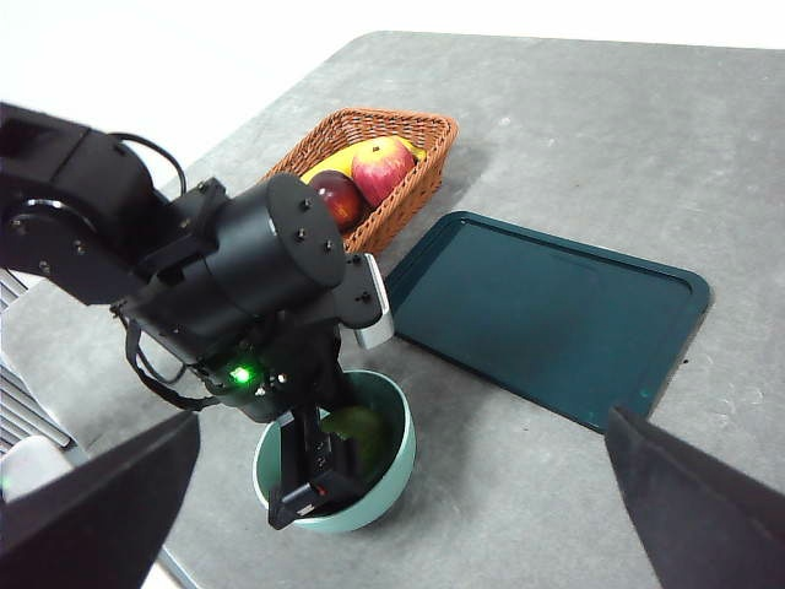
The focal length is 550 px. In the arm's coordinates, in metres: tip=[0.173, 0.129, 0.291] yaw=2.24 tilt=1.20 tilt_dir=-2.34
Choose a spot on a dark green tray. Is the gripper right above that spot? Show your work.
Dark green tray: pixel (541, 314)
Spot straight below the gripper: below the picture
Gap right in the picture ≈ 0.040 m
Gap up in the picture ≈ 0.265 m
Picture right, in the arm's axes = (cos(yaw), sin(yaw)) = (cos(2.24), sin(2.24)) = (-0.620, 0.784)
Picture up, in the arm's axes = (-sin(yaw), cos(yaw)) = (-0.784, -0.620)
Move = gap right · picture right + gap up · picture up = 0.040 · (-0.620, 0.784) + 0.265 · (-0.784, -0.620) = (-0.233, -0.133) m
Target = tip + move = (0.173, 0.129) + (-0.233, -0.133) = (-0.060, -0.004) m
Length of the move = √((-0.233)² + (-0.133)²) = 0.268 m
Lined up (within 0.02 m)? 0.268 ≥ 0.02, so no
